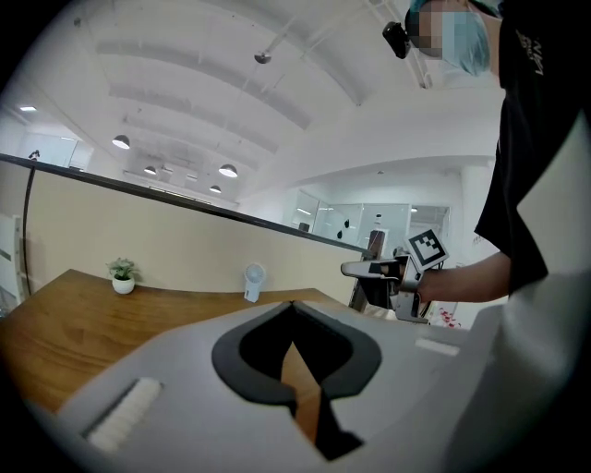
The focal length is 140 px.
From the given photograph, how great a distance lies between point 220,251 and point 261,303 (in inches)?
8.75

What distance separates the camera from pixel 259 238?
511 mm

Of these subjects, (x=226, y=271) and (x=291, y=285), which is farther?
(x=291, y=285)

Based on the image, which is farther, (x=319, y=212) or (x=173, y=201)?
(x=319, y=212)

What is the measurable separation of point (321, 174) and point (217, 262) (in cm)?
246.2

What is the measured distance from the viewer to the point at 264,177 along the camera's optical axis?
436.8 cm

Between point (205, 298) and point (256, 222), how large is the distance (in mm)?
309

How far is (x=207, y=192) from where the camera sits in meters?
5.038

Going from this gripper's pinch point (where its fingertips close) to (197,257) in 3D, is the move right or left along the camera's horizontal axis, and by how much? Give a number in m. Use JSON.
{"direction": "left", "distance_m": 0.307}

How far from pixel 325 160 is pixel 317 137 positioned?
82.5 cm

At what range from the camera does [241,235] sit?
0.468m

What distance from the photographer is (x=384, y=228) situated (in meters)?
3.108

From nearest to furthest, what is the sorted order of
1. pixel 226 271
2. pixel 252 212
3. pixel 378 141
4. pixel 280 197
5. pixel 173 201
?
pixel 173 201 → pixel 226 271 → pixel 378 141 → pixel 280 197 → pixel 252 212

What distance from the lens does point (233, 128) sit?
3.146 meters

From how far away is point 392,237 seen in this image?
2911 mm

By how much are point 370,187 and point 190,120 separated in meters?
5.343

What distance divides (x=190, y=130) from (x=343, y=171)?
4495 millimetres

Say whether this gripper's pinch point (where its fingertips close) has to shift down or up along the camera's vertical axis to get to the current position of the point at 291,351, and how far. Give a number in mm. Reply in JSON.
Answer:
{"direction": "down", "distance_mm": 203}

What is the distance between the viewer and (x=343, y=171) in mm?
2088

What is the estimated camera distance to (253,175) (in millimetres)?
5215

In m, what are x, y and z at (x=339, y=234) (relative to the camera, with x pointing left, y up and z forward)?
(-1.410, 0.012, 4.099)

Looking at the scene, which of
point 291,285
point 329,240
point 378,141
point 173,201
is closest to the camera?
point 173,201

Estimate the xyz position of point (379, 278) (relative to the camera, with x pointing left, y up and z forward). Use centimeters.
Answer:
(-15.4, -7.9, 22.0)

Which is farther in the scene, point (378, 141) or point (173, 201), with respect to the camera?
point (378, 141)

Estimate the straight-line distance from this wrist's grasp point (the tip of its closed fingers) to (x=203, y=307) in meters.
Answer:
0.365

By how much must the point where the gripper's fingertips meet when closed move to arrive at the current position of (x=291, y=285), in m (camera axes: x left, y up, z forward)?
(0.015, -0.181, 0.516)

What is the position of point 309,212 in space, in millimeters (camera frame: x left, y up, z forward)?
(-534, 712, 4324)
